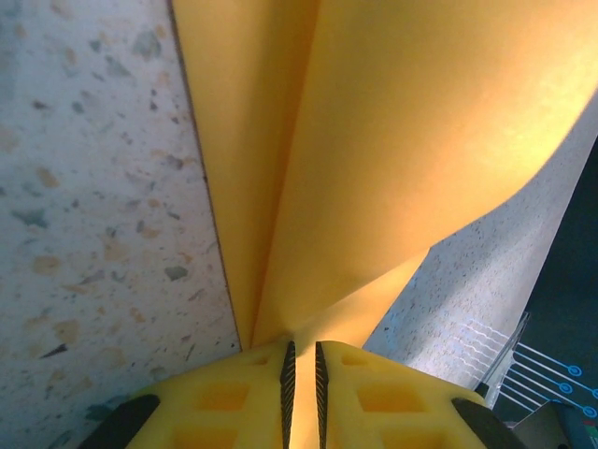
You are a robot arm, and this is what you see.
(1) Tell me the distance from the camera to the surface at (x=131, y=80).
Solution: roughly 0.047 meters
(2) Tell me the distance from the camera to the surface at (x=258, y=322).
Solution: roughly 0.083 meters
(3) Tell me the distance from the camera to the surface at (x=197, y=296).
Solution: roughly 0.068 meters
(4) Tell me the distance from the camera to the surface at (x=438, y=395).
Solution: roughly 0.063 meters
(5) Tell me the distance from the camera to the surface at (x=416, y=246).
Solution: roughly 0.093 meters
